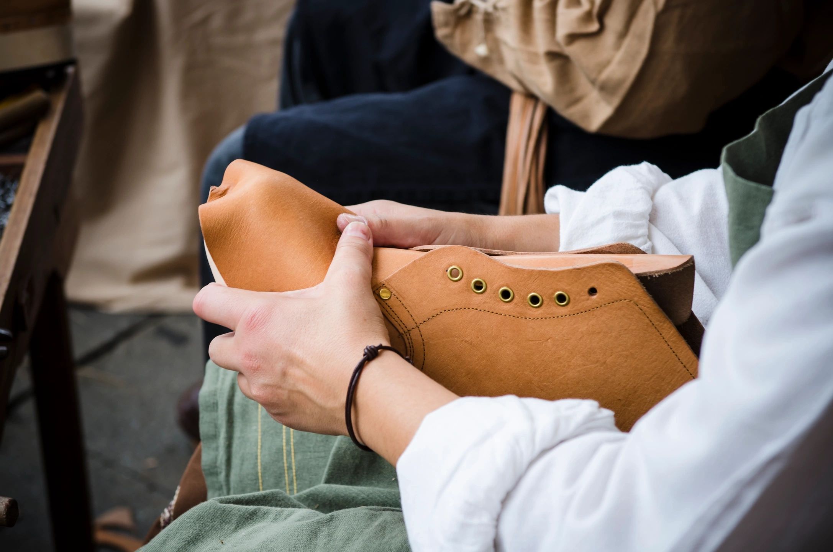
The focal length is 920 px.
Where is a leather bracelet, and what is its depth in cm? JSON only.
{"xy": [355, 379], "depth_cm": 53.1}
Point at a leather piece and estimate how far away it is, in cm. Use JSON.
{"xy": [466, 320], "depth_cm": 58.9}
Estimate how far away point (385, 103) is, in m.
0.94
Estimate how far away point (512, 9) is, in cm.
81.2
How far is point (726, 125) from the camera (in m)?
0.85
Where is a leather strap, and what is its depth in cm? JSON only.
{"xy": [524, 157], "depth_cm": 85.3}
